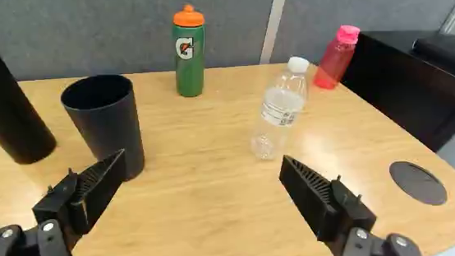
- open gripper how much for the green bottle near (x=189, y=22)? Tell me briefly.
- The green bottle near (x=189, y=22): about 6.5 cm.
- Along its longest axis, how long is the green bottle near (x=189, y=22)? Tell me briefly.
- 22.3 cm or so.
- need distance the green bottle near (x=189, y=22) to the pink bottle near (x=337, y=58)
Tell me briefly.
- Around 41.7 cm.
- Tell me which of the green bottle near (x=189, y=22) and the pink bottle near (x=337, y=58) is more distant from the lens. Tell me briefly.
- I'd go with the pink bottle.
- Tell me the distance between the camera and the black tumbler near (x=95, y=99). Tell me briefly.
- Depth: 30.5 cm.
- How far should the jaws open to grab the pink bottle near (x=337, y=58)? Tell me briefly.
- Close to 6.9 cm.
